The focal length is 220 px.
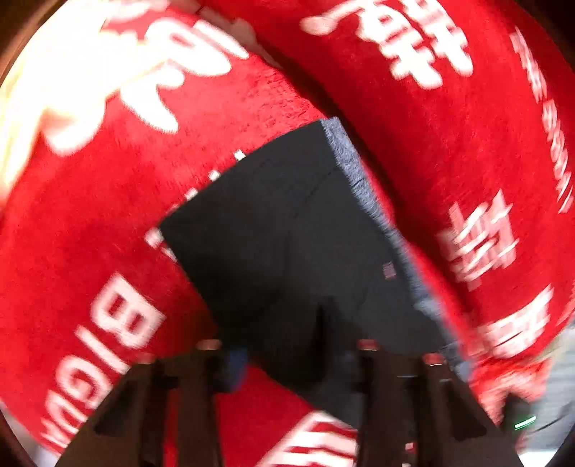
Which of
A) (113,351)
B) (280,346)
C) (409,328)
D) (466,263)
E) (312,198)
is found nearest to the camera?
(113,351)

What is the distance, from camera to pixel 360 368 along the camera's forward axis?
2.87 inches

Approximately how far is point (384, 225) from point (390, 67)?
0.171 meters

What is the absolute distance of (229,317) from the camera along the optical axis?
132 mm

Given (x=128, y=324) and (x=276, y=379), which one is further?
(x=276, y=379)

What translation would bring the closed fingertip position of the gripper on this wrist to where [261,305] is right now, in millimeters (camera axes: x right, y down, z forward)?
(-18, 5, 10)

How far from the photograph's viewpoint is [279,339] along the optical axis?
0.141 metres

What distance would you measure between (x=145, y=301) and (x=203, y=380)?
7.3 centimetres

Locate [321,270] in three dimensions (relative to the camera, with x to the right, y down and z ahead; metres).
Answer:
(0.024, 0.019, 0.166)

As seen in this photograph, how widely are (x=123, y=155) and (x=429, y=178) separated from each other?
305 millimetres

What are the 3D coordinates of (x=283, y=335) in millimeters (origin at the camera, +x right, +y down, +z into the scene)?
(-4, 61, 142)

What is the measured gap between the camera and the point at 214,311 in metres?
0.130

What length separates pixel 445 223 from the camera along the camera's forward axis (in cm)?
25.0

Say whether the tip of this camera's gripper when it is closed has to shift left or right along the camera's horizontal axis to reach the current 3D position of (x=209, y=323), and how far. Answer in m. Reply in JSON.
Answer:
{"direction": "left", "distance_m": 0.050}

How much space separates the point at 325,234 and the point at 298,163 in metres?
0.061

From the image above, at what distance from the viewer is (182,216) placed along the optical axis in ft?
0.419

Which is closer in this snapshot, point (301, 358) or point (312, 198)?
point (301, 358)

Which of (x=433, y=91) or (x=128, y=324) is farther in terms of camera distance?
(x=433, y=91)

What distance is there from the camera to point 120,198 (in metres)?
0.108

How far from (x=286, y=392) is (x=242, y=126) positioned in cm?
22.3

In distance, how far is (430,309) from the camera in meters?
0.262

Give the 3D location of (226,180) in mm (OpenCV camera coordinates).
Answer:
(-43, -44, 144)

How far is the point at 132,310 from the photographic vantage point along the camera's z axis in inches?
3.99

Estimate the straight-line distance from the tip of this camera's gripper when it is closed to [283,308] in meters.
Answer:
0.017

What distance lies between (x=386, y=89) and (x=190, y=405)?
0.900 feet

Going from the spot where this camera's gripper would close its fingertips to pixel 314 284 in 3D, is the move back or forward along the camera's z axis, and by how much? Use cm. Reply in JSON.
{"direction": "forward", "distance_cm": 3.0}

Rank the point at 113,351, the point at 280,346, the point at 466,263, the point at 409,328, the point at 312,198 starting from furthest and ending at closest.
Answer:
the point at 466,263 → the point at 409,328 → the point at 312,198 → the point at 280,346 → the point at 113,351
